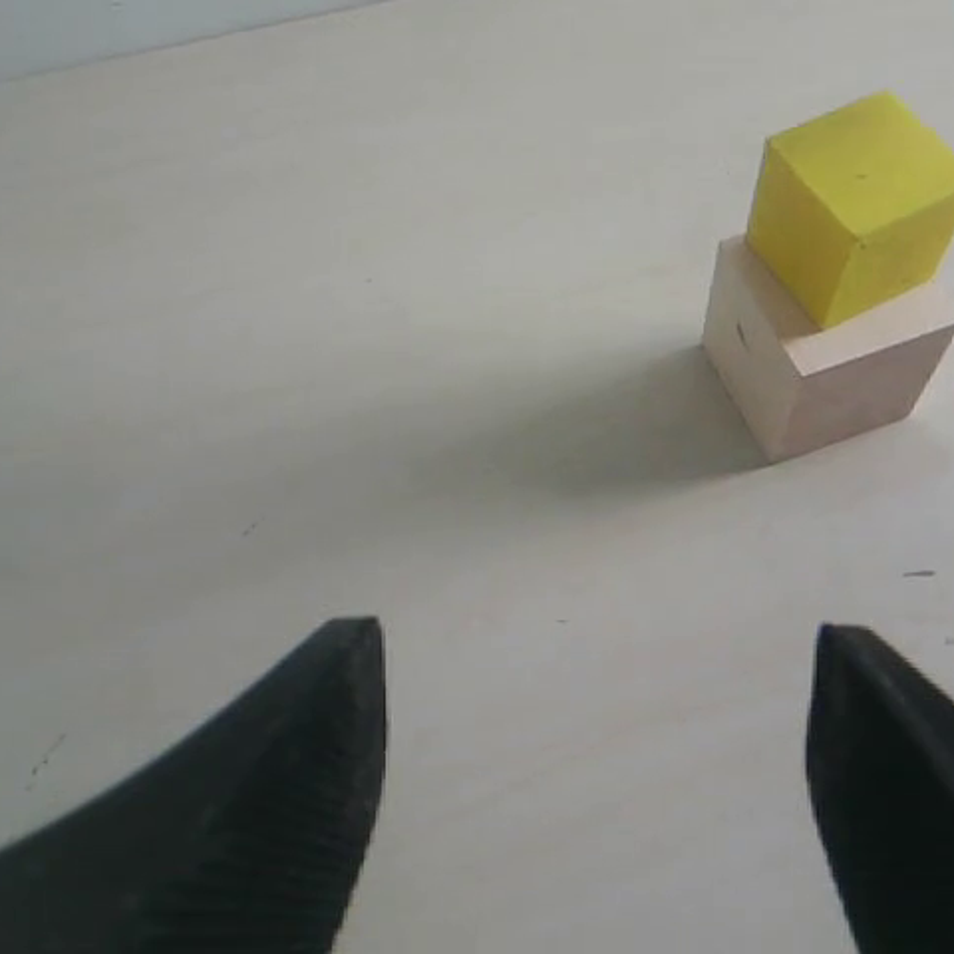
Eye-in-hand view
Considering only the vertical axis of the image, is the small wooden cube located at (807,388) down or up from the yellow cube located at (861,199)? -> down
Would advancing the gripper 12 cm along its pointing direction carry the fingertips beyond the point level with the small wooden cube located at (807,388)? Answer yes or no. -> No
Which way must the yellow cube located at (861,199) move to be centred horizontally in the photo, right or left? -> left
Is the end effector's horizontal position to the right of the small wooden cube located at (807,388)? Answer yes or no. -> No
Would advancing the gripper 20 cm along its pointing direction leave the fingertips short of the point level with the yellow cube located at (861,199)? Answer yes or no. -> Yes
